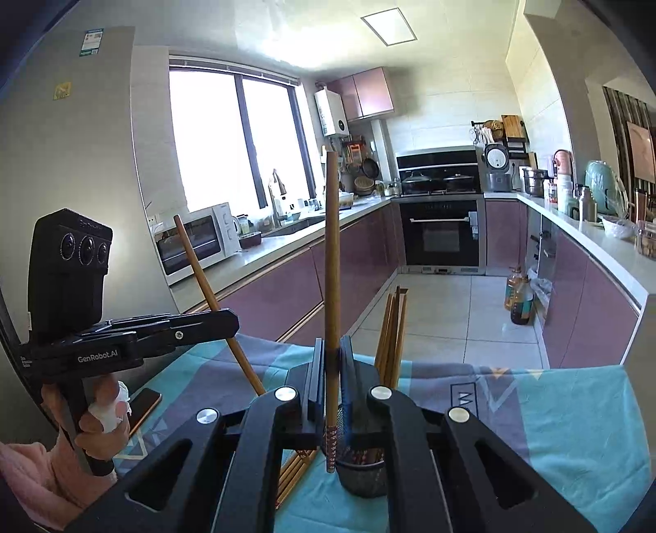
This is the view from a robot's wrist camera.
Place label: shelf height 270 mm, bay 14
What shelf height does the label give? 270 mm
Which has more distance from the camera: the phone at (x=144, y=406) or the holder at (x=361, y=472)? the phone
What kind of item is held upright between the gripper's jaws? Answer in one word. Chopstick
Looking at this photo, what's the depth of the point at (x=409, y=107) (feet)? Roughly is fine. 8 feet
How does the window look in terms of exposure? The window is overexposed and looks almost pure white.
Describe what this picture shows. A wide-angle view of a kitchen with purple cabinets, where a black gripper holds a wooden chopstick above a cloth-covered table and a person's hand grips a similar black device on the left.
